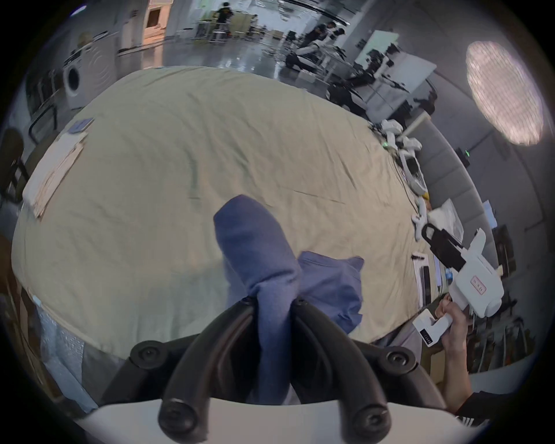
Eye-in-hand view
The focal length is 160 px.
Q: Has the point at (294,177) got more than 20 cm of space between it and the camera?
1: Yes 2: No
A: 1
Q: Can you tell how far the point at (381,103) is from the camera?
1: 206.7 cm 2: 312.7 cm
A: 1
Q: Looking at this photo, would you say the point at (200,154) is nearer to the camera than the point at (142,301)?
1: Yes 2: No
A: 2
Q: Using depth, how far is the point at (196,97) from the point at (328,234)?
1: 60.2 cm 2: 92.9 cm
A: 1
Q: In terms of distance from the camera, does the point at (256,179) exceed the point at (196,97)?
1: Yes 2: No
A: 2
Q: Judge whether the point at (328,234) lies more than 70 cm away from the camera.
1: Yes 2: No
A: 2
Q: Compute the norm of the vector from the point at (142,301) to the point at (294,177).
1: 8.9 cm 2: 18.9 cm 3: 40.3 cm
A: 3
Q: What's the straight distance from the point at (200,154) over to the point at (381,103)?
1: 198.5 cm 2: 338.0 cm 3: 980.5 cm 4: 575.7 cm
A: 2
